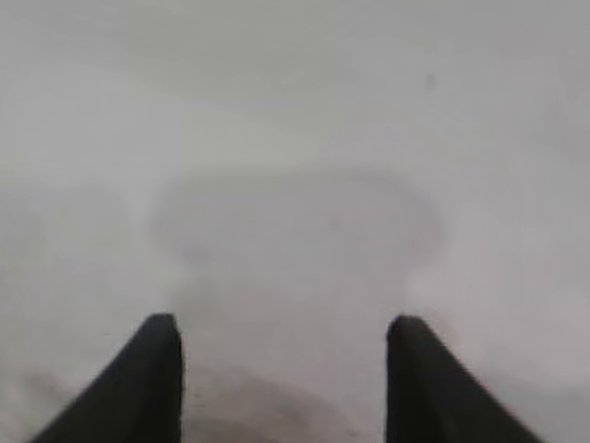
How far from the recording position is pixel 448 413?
0.094 m

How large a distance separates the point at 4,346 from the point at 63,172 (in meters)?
0.058

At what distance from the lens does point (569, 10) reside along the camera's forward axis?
273 mm

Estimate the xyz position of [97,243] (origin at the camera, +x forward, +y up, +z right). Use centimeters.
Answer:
(26.7, -0.7, -6.3)

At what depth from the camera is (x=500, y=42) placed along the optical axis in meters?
0.272

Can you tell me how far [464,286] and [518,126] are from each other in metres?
0.055

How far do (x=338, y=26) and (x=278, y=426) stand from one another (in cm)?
13.0

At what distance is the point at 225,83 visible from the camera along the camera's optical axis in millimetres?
272

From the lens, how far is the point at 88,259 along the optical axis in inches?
10.50

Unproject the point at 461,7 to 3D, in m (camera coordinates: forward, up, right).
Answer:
(0.273, 0.072, 0.056)

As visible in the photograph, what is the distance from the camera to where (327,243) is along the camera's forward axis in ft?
0.874

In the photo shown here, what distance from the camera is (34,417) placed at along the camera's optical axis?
10.32 inches

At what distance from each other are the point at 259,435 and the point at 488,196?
0.342 ft

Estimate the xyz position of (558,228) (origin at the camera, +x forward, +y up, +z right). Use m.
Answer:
(0.266, -0.002, 0.084)

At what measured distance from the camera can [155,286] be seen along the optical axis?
0.872ft

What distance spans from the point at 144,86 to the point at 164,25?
0.072 feet

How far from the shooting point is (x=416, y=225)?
26.7 cm

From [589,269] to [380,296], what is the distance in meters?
0.066
